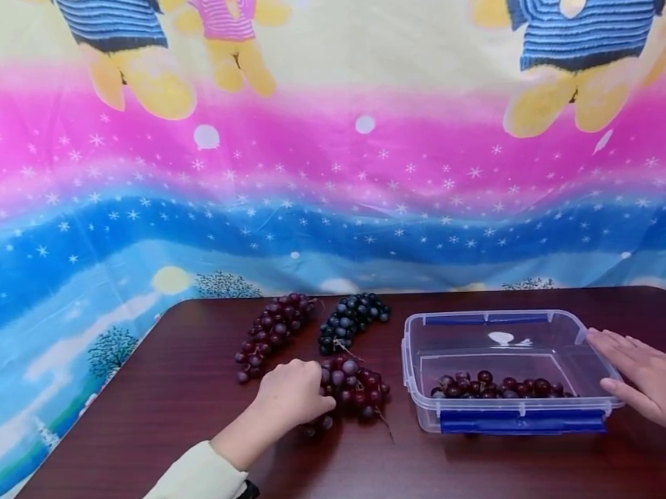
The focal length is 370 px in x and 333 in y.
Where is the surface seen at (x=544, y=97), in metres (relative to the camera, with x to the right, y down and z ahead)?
(0.264, -0.212, 0.437)

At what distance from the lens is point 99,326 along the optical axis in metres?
0.636

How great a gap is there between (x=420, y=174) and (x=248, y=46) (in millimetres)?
297

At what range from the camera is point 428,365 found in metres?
0.595

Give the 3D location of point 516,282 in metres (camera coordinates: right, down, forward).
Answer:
(0.366, 0.073, 0.701)

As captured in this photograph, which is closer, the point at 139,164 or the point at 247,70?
the point at 247,70

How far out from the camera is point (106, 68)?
0.508m

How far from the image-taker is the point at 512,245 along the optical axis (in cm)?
61.8

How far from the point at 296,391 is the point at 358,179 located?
342 millimetres

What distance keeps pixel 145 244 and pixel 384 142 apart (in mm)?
499

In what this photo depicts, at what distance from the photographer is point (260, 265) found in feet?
2.334

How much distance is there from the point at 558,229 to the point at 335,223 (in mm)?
397

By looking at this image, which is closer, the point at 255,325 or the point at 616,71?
the point at 616,71

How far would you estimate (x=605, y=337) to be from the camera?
45.6cm

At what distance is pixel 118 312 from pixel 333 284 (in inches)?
15.14

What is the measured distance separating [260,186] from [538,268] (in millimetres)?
550

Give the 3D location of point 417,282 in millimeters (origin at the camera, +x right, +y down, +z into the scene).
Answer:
(167, 74, 713)

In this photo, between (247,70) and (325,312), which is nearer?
(247,70)

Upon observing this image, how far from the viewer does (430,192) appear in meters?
0.555

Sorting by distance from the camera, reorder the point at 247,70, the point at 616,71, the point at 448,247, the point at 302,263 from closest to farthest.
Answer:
1. the point at 616,71
2. the point at 247,70
3. the point at 448,247
4. the point at 302,263

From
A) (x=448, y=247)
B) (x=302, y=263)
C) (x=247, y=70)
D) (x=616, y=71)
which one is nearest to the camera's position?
(x=616, y=71)

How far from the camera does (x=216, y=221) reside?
647 mm

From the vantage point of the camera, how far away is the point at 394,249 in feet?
2.103
